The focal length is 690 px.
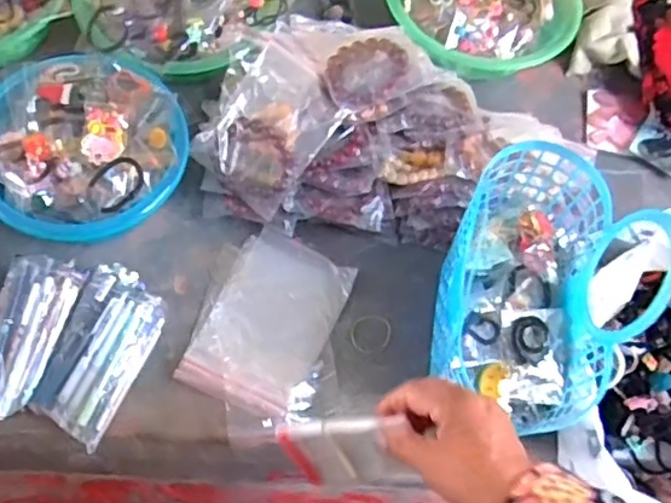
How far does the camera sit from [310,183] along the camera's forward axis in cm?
77.5

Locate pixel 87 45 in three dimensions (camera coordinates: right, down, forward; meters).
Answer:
(-0.289, -0.231, 0.829)

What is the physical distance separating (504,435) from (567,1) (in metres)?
0.701

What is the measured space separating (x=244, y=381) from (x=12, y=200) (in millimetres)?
298

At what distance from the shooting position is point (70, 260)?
0.743 metres

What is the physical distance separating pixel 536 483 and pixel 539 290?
0.325 m

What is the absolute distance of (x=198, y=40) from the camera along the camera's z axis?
843mm

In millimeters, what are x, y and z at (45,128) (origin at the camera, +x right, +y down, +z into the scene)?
(-304, -123, 730)

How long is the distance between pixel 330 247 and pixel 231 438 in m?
0.258

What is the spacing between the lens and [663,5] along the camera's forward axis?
102.1 cm

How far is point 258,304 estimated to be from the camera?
74.1 centimetres

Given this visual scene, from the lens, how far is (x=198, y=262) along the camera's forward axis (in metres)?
0.764

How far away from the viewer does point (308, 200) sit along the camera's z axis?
0.777 metres

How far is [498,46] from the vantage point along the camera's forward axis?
3.004ft

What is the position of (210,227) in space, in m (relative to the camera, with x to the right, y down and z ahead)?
(-0.143, -0.022, 0.789)

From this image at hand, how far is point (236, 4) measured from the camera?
34.04 inches

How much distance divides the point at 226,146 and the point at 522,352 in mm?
373

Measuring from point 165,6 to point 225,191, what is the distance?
239 mm
